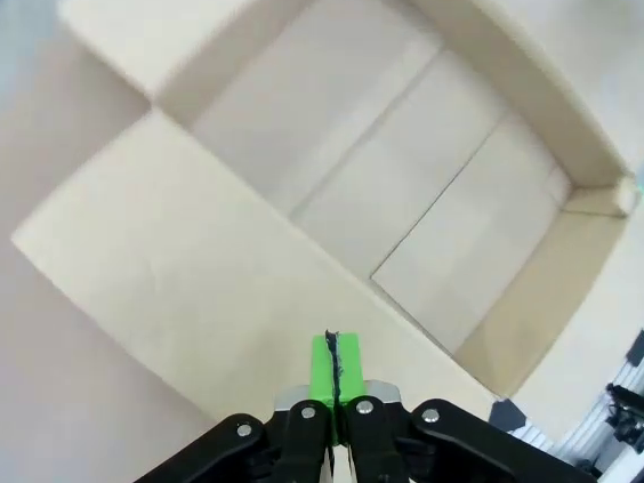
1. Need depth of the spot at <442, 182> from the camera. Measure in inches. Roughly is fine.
Roughly 15 inches.
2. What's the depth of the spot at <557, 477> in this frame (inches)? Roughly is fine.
Roughly 3 inches.
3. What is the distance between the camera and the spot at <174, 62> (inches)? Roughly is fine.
Roughly 10 inches.
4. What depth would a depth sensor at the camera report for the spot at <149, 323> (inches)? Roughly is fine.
Roughly 8 inches.
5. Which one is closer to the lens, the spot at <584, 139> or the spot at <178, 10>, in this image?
The spot at <178, 10>.
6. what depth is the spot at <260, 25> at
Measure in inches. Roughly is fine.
Roughly 12 inches.
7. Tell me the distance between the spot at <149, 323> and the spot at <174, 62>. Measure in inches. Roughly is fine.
Roughly 7 inches.
